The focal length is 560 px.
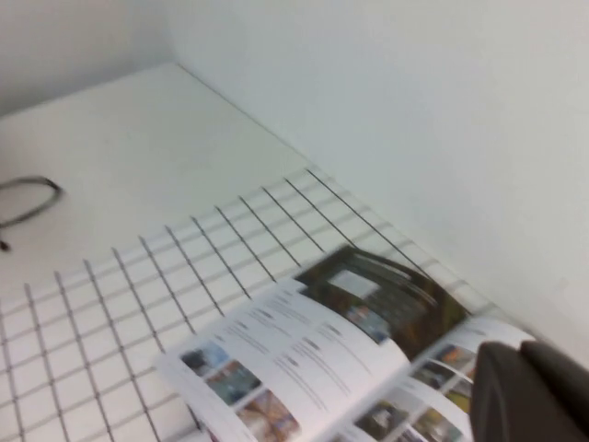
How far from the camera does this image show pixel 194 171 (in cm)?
89.9

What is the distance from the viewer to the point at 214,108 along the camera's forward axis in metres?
1.038

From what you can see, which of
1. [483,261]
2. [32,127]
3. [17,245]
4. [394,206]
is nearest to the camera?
[483,261]

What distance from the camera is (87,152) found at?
0.981 meters

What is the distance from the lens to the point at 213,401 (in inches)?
21.32

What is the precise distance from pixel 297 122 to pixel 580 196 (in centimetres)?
45.1

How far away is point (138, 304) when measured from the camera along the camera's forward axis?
699 mm

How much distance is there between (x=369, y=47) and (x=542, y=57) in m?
0.214

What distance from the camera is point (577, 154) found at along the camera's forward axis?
443 mm

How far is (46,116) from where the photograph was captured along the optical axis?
3.598 ft

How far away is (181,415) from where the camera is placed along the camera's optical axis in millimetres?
577

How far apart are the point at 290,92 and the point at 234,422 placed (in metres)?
0.474

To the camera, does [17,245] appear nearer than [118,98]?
Yes

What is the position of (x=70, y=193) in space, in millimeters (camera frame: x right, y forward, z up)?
(-354, 893, 63)

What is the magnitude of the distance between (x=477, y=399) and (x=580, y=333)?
479 millimetres

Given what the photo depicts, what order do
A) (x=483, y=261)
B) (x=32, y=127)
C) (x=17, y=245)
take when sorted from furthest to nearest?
(x=32, y=127)
(x=17, y=245)
(x=483, y=261)

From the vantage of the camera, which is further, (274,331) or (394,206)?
(394,206)

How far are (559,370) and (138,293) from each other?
661 mm

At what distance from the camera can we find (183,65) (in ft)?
3.728

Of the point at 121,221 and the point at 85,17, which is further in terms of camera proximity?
the point at 85,17

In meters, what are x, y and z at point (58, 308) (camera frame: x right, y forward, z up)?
(-0.297, 0.712, -0.094)

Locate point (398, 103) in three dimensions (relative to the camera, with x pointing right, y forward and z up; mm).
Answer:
(113, 604, 140)

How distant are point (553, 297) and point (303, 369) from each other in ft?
0.822
